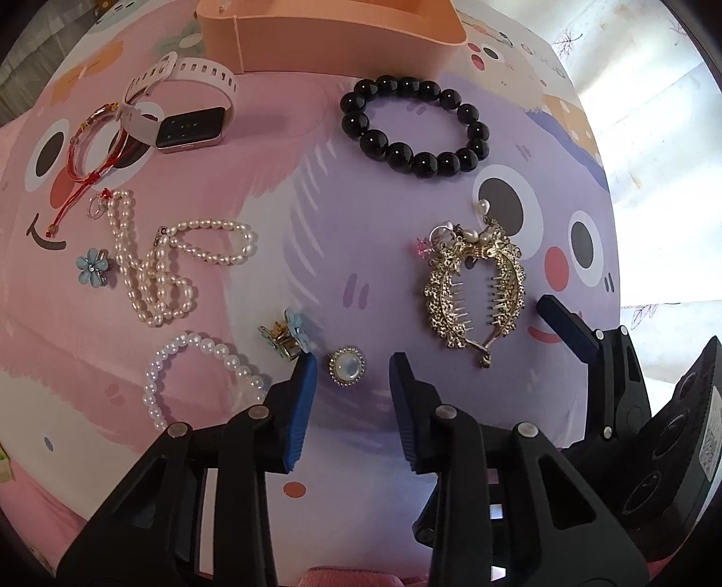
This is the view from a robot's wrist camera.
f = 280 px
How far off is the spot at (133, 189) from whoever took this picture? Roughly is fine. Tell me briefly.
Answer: Around 12 cm.
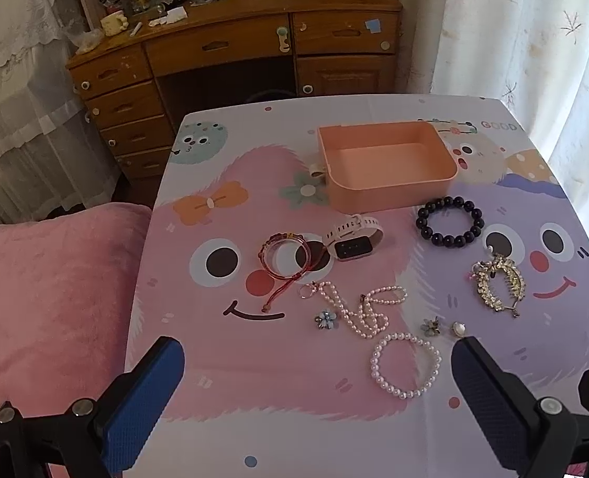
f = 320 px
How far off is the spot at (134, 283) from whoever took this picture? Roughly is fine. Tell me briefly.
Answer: Around 62 cm.
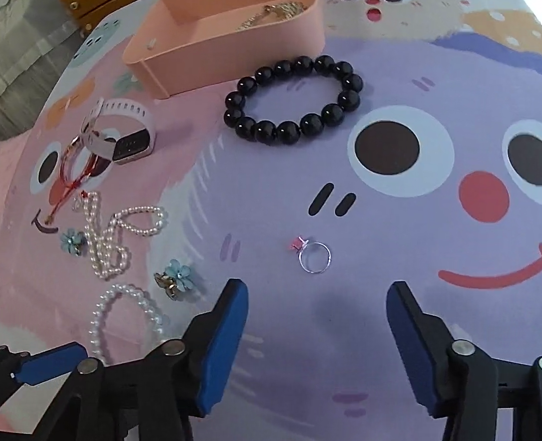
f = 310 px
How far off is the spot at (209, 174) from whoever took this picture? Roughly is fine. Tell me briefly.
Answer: Around 21 cm.
